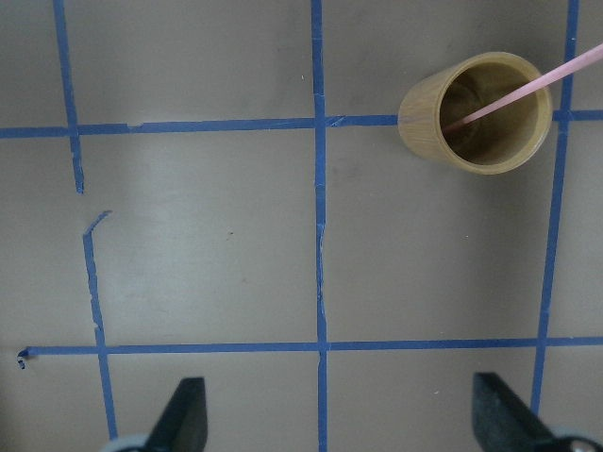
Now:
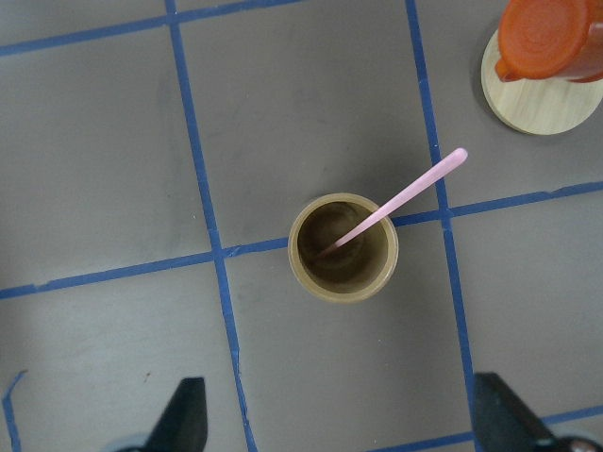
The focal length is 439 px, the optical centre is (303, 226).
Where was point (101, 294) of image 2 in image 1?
[195, 145]
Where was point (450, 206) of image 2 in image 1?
[572, 108]
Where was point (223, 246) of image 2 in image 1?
[327, 114]
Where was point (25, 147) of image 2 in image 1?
out of view
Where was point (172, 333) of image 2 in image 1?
[260, 196]
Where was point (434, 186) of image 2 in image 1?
[561, 83]
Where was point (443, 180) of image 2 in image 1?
[571, 78]
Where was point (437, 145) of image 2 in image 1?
[574, 39]
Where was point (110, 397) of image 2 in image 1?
[191, 250]
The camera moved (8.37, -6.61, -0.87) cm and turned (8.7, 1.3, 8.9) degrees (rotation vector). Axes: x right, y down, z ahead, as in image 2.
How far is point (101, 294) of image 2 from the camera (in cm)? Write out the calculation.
In image 1: (195, 145)
Lens distortion: small
Corrected for the turn = (195, 145) rotated by (-8.7, -1.3, -8.9) degrees = (180, 230)
Parallax in x = 180 − 101 = 79 px
Pixels from centre = 180 − 303 = -123 px
Depth = (focal length × move right − pixels from centre × move ahead) ÷ parallax = (439 × 8.37 − (-123) × (-0.87)) ÷ 79 = (3674.43 − 107.01) ÷ 79 = 3567.42 ÷ 79 = 45.2 cm
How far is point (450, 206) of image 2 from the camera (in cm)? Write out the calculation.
In image 1: (572, 108)
Lens distortion: small
Corrected for the turn = (572, 108) rotated by (-8.7, -1.3, -8.9) degrees = (534, 141)
Parallax in x = 534 − 450 = 84 px
Pixels from centre = 534 − 303 = 231 px
Depth = (focal length × move right − pixels from centre × move ahead) ÷ parallax = (439 × 8.37 − 231 × (-0.87)) ÷ 84 = (3674.43 − (-200.97)) ÷ 84 = 3875.4 ÷ 84 = 46.1 cm
